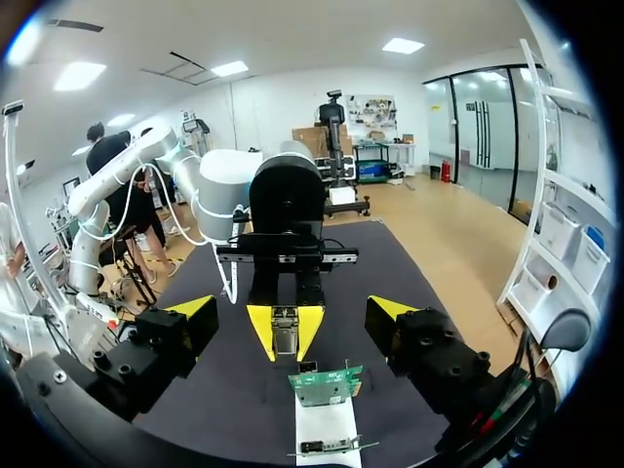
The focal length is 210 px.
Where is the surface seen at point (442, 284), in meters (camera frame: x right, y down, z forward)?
(1.063, 0.422, 1.223)

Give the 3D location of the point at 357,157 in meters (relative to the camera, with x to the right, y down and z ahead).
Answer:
(1.112, -1.348, 3.689)

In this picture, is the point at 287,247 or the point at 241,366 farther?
the point at 241,366

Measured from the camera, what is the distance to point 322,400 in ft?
0.578

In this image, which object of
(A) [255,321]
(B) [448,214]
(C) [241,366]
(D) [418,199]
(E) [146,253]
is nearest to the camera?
(A) [255,321]

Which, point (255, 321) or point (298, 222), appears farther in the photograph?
point (298, 222)

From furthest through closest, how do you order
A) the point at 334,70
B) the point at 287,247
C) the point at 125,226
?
the point at 334,70, the point at 125,226, the point at 287,247

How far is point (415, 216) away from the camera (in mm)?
2203

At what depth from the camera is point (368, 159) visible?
3720 mm

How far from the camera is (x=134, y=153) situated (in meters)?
0.445

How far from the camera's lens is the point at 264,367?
0.280 meters

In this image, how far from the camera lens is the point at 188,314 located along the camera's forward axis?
0.072 meters

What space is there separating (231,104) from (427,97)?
4.123 m

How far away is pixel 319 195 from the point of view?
179 millimetres

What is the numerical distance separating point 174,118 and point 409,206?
4.725 metres

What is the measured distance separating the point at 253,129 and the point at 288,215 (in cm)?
389.2

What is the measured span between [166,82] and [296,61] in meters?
2.385

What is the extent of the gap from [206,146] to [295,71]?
223.9 cm

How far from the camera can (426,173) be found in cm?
387.6

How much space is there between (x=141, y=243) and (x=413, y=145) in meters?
5.174

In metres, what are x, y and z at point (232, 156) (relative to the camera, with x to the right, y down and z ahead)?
(-0.112, -0.120, 0.319)

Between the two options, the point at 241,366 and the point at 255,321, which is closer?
the point at 255,321

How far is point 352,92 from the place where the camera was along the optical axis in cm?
321.9
